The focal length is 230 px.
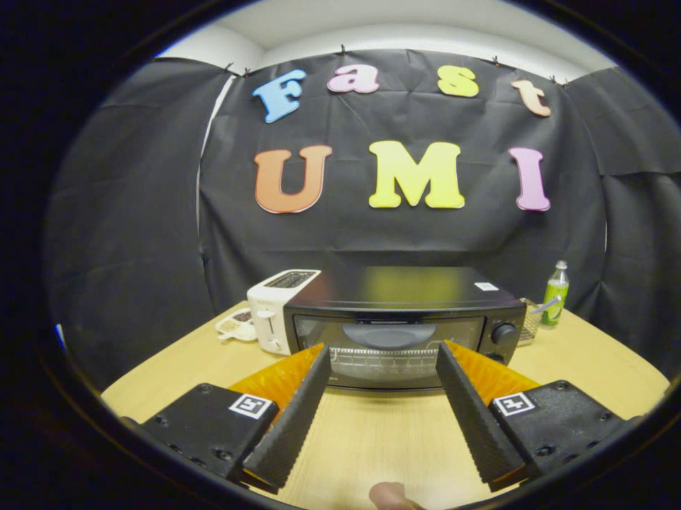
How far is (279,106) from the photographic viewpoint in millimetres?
926

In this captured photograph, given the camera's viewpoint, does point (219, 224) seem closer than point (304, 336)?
No

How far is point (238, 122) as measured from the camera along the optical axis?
3.062ft

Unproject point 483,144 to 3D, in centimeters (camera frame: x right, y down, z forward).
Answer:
(57.8, -56.0, 75.1)

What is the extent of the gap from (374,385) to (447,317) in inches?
6.61

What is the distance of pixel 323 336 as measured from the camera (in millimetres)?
278

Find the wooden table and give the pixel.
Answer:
(378,439)

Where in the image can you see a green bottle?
[555, 293]

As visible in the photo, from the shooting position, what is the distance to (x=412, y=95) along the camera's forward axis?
811 mm

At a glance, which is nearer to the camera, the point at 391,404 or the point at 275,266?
the point at 391,404

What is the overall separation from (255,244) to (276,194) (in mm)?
237

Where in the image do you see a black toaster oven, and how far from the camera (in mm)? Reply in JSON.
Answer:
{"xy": [398, 326], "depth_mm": 252}

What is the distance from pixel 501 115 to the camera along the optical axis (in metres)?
0.71

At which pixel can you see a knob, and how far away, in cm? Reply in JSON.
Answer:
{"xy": [504, 333], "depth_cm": 21.8}

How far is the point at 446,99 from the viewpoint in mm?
778

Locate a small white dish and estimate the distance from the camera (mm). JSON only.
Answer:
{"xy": [235, 326], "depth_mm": 530}

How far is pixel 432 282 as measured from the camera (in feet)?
1.17

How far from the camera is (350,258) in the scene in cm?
83.8

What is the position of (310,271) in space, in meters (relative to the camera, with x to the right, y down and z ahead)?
(-0.080, 0.049, 0.604)

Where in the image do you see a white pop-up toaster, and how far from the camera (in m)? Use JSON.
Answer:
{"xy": [276, 312], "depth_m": 0.411}

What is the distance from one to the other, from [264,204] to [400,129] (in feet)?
2.18

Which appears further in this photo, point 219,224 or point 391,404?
point 219,224

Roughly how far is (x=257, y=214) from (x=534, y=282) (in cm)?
117.1
